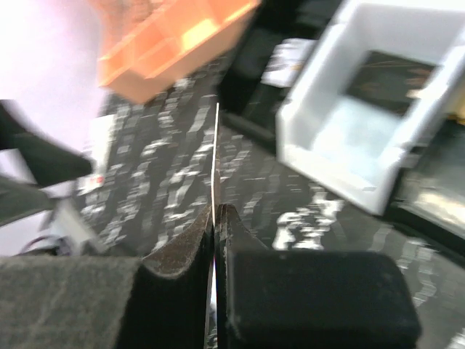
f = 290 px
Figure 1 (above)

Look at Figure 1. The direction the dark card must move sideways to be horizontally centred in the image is left.
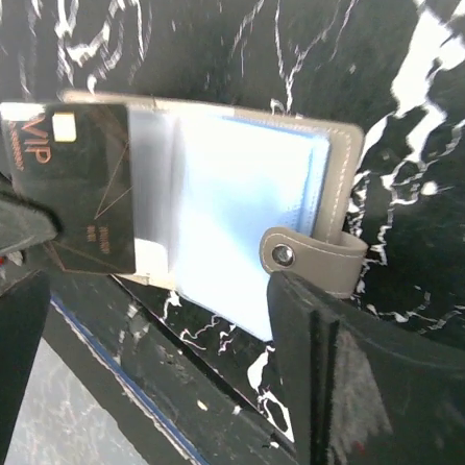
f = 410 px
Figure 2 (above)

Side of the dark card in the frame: left.
